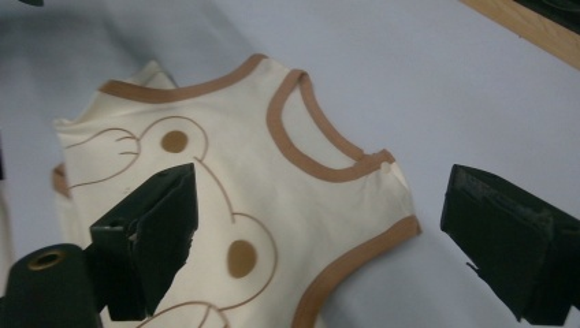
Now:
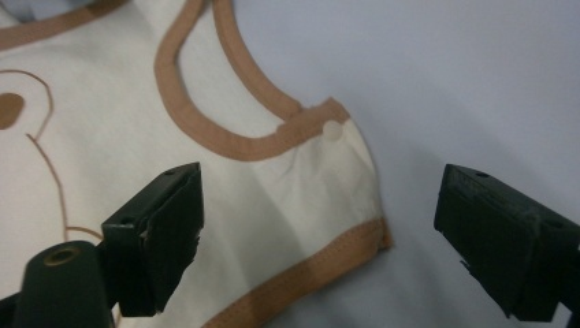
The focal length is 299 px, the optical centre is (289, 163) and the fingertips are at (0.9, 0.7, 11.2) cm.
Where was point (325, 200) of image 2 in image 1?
[385, 205]
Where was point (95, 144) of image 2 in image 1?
[238, 166]
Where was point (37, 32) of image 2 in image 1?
[188, 93]
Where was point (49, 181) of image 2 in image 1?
[216, 186]
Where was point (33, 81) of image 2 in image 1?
[192, 124]
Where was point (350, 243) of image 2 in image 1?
[400, 229]
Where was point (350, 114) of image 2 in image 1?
[395, 158]
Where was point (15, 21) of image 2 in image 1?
[174, 86]
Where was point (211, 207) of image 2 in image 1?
[315, 207]
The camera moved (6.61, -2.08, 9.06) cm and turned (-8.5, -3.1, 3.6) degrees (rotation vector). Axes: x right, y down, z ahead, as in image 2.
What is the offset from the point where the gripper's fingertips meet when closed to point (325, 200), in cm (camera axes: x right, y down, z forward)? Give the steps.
Same point in image 1: (385, 205)
Lens distortion: small
Corrected for the turn = (385, 205) rotated by (8.5, 3.1, -3.6) degrees = (403, 154)
Disparity in x = 403 - 325 = 78 px
Pixels from centre = 403 - 289 = 114 px
Depth = (focal length * move right - pixels from centre * move ahead) / disparity = (299 * 6.61 - 114 * 9.06) / 78 = (1976.39 - 1032.84) / 78 = 943.55 / 78 = 12.1 cm
Right of the camera = (x - centre x) * depth / focal length = (325 - 289) * 12.1 / 299 = 1.5 cm
Down from the camera = (y - centre y) * depth / focal length = (200 - 163) * 12.1 / 299 = 1.5 cm
Offset = (right, down, depth) - fingertips = (1.5, 1.5, 12.1) - (0.9, 0.7, 11.2) = (0.6, 0.8, 0.9) cm
Would the fingertips close on that exact spot? maybe
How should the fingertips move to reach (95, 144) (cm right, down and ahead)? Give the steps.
Same point in image 1: (238, 166)
Lens distortion: small
Corrected for the turn = (238, 166) rotated by (8.5, 3.1, -3.6) degrees = (253, 124)
Disparity in x = 253 - 95 = 158 px
Pixels from centre = 253 - 289 = -36 px
Depth = (focal length * move right - pixels from centre * move ahead) / disparity = (299 * 6.61 - (-36) * 9.06) / 158 = (1976.39 - (-326.16)) / 158 = 2302.55 / 158 = 14.6 cm
Right of the camera = (x - centre x) * depth / focal length = (95 - 289) * 14.6 / 299 = -9.5 cm
Down from the camera = (y - centre y) * depth / focal length = (144 - 163) * 14.6 / 299 = -0.9 cm
Offset = (right, down, depth) - fingertips = (-9.5, -0.9, 14.6) - (0.9, 0.7, 11.2) = (-10.4, -1.6, 3.4) cm
Would the fingertips close on that exact spot? no
